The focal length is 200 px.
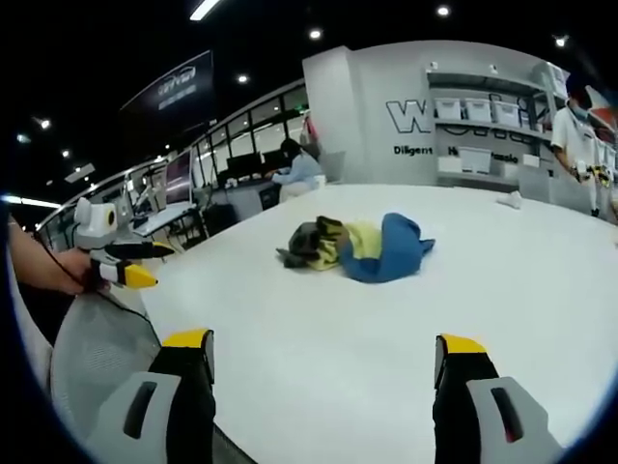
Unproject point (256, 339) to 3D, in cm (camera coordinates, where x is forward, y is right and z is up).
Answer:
(25.7, -9.0, -13.9)

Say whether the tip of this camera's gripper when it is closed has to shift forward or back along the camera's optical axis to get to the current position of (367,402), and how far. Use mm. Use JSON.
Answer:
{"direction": "forward", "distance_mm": 29}

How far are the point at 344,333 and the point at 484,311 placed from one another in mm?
214

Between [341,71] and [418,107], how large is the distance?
3.654 feet

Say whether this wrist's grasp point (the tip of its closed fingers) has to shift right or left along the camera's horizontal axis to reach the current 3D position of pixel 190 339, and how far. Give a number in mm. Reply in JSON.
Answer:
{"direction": "left", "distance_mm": 78}

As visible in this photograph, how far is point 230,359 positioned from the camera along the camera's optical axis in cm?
22.5

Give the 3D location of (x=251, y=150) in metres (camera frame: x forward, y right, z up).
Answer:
(4.255, -1.598, 2.135)

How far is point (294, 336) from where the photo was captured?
257 millimetres

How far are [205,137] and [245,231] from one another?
6110 mm

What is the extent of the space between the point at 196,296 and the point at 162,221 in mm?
468

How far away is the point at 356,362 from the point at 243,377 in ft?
0.46

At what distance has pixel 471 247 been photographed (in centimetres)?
37.5

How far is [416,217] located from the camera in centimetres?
57.9

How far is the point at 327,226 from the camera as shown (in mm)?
454

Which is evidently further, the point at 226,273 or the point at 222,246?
the point at 222,246

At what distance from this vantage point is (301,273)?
0.40 m

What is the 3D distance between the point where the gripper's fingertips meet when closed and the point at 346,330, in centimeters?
14.6

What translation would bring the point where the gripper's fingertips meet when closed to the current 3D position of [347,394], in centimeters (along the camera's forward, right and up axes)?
(4.1, 1.7, -10.4)

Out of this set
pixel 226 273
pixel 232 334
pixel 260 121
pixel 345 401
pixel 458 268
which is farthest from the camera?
pixel 260 121

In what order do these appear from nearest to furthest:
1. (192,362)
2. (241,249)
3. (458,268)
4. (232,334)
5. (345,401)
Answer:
(192,362) → (345,401) → (232,334) → (458,268) → (241,249)

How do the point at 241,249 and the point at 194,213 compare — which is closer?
the point at 241,249

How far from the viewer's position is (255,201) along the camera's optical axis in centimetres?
232.1

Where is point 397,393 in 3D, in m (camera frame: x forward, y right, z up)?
(0.157, 0.080, -0.157)

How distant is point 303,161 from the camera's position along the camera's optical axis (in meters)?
2.20

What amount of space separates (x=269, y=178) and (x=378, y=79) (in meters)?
2.01

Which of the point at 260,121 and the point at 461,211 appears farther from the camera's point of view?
the point at 260,121

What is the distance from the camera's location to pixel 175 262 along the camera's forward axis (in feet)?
1.78
